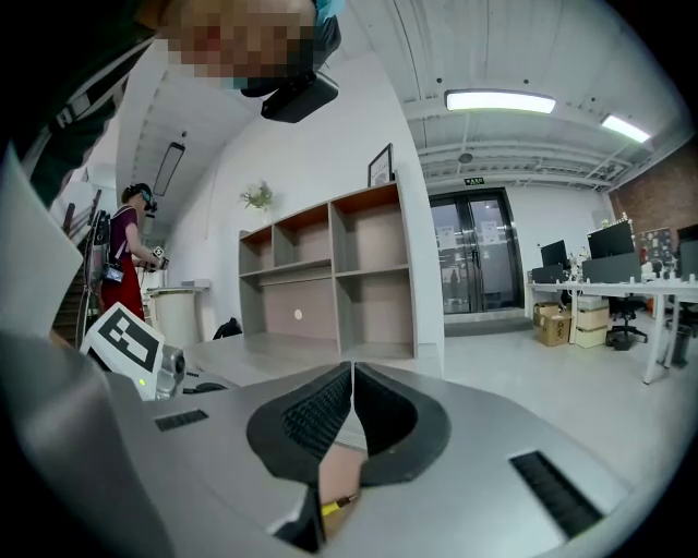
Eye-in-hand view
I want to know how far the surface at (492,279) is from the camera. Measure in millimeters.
approximately 2680 millimeters
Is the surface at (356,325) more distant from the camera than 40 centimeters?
yes
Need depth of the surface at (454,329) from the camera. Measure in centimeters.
approximately 272.1 centimeters
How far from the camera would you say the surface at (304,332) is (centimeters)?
approximately 80.9 centimeters
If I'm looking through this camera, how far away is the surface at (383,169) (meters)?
approximately 0.571 meters
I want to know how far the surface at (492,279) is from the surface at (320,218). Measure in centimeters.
approximately 349.5 centimeters
